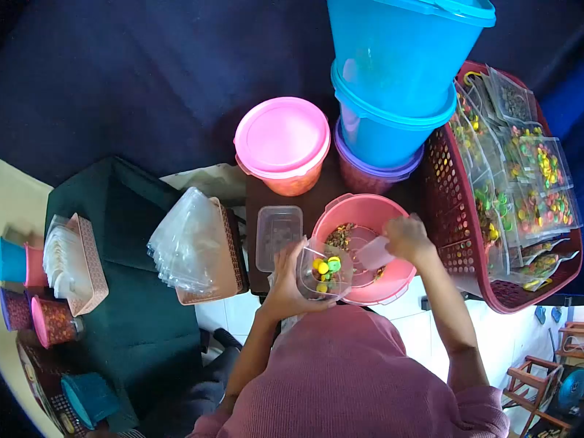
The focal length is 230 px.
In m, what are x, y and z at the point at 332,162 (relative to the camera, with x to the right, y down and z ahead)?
(0.110, -0.154, 0.588)

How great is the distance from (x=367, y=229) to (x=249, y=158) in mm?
356

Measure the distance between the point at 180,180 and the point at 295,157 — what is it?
712 mm

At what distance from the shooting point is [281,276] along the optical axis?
33.4cm

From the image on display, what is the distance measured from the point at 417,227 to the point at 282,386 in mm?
300

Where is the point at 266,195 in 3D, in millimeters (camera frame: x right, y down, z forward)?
(-70, -65, 615)

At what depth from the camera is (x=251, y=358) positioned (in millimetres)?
308

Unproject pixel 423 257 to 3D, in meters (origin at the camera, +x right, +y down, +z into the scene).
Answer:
(0.182, 0.056, 0.271)

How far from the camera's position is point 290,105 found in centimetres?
46.2

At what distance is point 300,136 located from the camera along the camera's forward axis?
0.448 metres

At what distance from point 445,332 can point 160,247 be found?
0.756m

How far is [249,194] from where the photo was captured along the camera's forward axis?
630 mm

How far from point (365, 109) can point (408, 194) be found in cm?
94.0

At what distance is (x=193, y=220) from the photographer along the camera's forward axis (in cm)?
65.9

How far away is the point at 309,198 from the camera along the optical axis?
60.9cm

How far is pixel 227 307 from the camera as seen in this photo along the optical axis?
123.3 centimetres

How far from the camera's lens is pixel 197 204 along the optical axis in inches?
25.83
